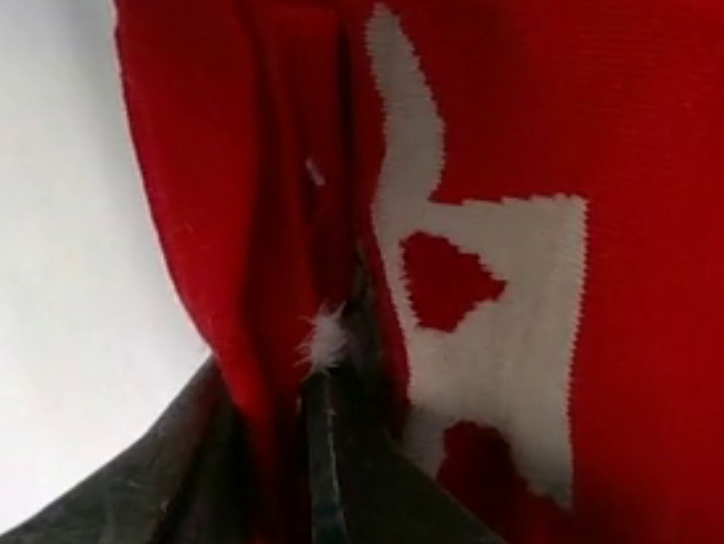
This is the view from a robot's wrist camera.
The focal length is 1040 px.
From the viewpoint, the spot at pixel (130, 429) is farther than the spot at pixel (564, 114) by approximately 8.5 cm.
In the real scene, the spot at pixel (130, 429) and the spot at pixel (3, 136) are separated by 6.0 cm, point to point.
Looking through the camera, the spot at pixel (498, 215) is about 11.6 cm away.
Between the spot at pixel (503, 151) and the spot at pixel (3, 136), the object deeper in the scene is the spot at pixel (3, 136).
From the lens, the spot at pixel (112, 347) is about 19.0 cm away.
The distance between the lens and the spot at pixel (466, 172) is 11.6 cm.
